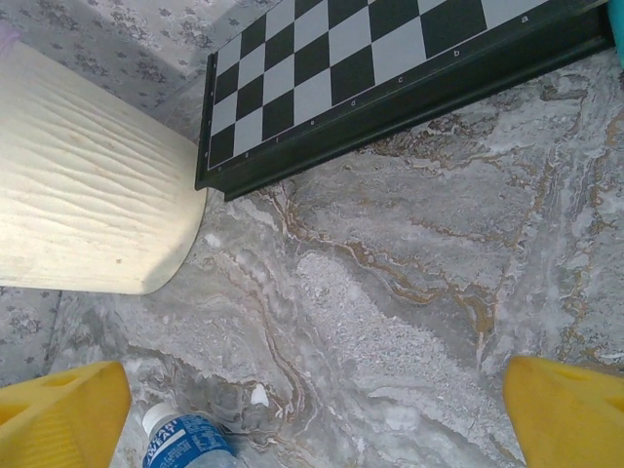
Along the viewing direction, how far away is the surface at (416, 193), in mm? 282
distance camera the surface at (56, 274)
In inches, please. 14.7
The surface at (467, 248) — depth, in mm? 248
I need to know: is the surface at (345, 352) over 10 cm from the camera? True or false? True.
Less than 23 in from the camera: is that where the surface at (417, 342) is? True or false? True.
